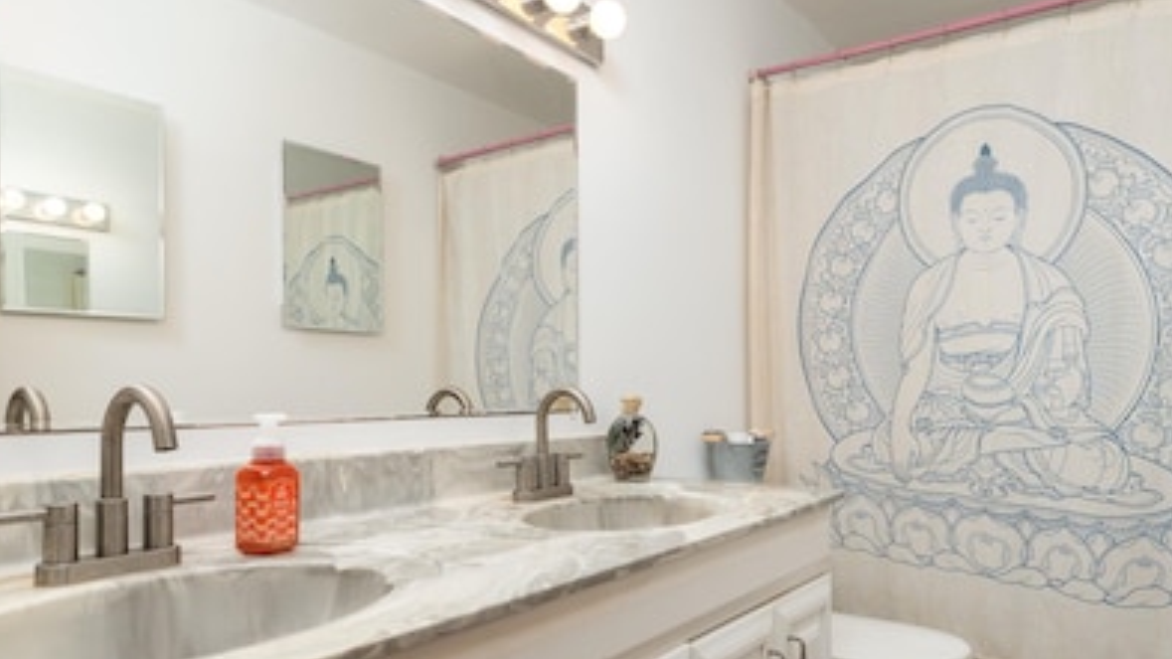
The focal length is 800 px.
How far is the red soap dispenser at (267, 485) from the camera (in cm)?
104.0
